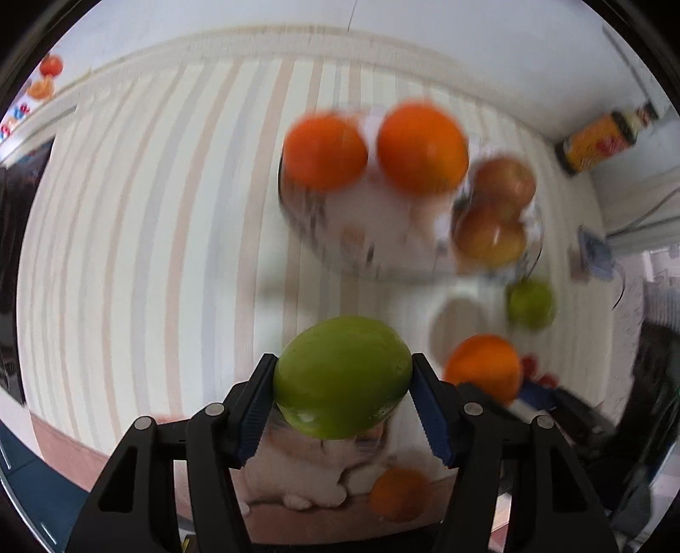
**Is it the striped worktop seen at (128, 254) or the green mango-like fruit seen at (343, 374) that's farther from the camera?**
striped worktop

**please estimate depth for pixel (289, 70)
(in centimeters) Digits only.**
22.6

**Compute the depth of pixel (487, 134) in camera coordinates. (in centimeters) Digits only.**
27.1

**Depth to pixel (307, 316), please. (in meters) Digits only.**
0.207

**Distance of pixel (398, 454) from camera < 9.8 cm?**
no

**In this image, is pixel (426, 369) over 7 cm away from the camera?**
yes

